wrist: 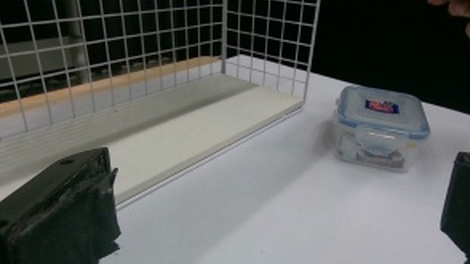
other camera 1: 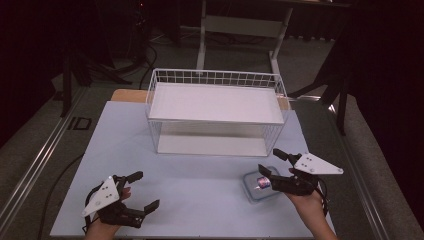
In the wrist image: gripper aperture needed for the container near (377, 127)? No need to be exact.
88 mm.
